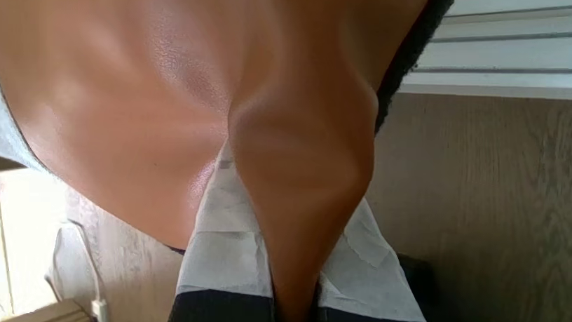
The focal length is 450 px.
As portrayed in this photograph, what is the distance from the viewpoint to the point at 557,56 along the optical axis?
0.551m

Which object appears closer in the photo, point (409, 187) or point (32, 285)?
point (409, 187)

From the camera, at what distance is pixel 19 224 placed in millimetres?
1919

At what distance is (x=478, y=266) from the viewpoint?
0.695 meters

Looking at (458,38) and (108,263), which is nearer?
(458,38)

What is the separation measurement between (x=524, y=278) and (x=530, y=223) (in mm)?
79

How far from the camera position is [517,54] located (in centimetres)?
57.5

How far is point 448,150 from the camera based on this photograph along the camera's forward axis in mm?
700

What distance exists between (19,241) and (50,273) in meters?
0.337

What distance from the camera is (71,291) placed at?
162.3 cm

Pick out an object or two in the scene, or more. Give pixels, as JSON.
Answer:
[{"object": "orange fabric", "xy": [303, 206]}]

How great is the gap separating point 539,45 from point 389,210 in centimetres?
32.7

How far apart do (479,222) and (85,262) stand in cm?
132.4

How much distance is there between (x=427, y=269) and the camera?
0.731 meters

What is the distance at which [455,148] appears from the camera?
694 mm

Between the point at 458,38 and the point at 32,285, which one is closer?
the point at 458,38

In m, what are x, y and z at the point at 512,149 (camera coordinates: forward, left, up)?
(0.648, -0.304, 0.016)

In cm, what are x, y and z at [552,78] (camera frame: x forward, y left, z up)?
(55.9, -30.6, 9.6)
